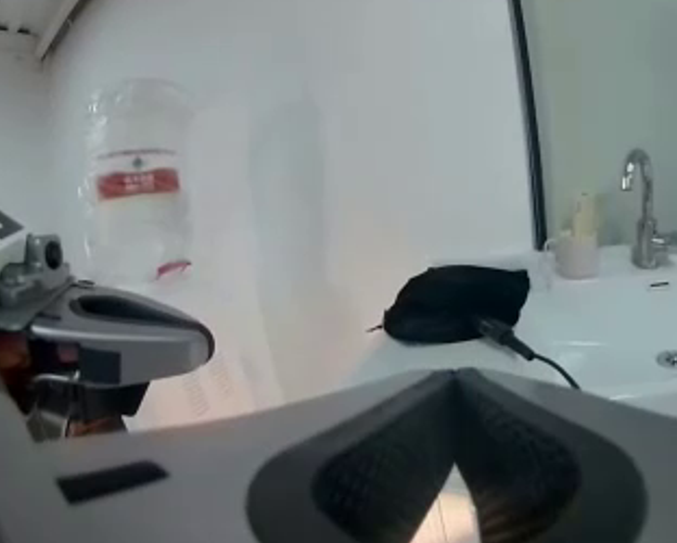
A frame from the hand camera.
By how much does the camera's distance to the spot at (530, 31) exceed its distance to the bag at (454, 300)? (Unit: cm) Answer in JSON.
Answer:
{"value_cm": 14.7}
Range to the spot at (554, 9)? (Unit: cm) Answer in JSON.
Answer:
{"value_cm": 55.9}
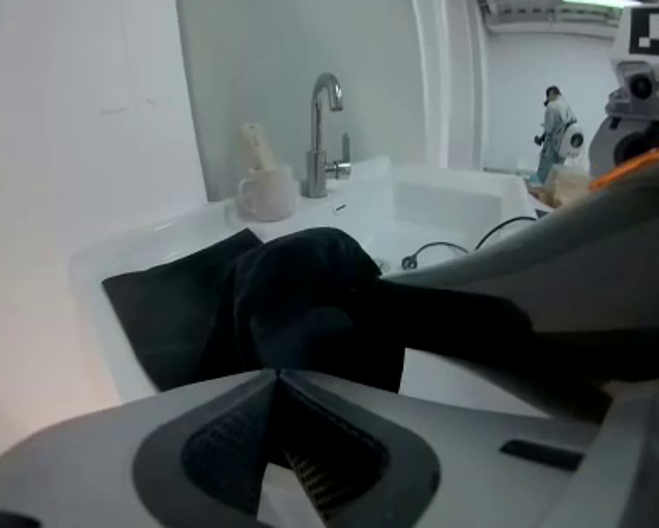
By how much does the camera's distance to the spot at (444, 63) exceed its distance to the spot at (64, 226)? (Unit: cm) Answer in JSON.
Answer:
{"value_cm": 110.8}
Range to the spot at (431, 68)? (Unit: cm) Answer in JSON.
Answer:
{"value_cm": 132.8}
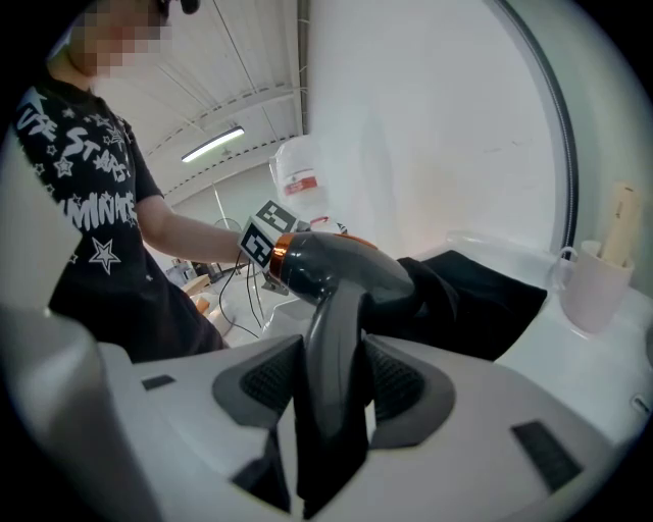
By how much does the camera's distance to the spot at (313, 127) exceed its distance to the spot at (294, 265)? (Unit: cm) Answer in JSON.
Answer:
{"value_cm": 168.3}
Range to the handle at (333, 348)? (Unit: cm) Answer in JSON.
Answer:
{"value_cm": 9.0}
